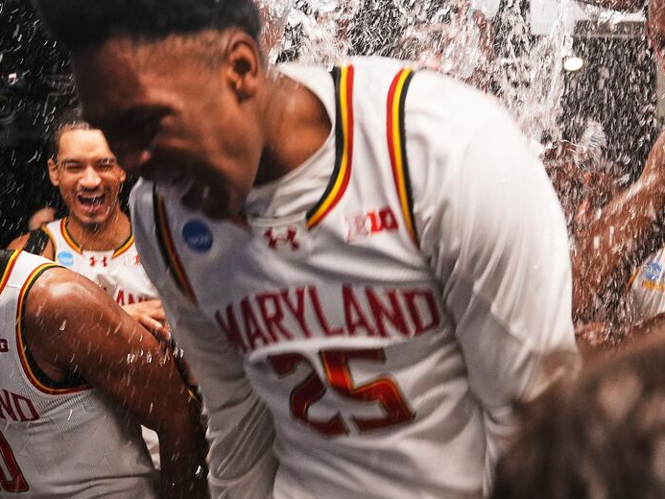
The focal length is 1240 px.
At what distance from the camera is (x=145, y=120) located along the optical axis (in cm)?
162

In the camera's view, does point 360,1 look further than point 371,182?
Yes

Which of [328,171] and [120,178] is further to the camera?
[120,178]

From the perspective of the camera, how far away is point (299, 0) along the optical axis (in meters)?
4.45

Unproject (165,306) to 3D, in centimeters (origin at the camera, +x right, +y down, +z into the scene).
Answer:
(-28, 9, 203)

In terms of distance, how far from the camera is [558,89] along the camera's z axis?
5363mm

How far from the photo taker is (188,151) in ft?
5.37

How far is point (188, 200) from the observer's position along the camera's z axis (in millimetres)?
1722

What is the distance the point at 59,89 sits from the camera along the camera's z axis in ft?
16.9

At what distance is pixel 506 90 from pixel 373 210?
325 centimetres

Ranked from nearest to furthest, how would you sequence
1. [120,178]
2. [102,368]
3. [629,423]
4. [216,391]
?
[629,423]
[216,391]
[102,368]
[120,178]

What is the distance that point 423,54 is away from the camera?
4982 millimetres

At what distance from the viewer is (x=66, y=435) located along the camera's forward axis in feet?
9.37

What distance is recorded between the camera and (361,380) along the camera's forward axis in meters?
1.78

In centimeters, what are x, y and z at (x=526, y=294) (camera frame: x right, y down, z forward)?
(25, 6, 161)

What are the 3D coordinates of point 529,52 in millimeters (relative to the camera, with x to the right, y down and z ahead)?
(826, -832, 5270)

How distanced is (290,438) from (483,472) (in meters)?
0.32

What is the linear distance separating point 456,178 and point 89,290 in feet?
4.57

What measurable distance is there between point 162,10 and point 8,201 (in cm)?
440

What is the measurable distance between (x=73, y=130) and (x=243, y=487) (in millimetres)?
2393

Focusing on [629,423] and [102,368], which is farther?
[102,368]

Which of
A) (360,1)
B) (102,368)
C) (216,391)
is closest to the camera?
(216,391)

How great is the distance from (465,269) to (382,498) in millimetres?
433
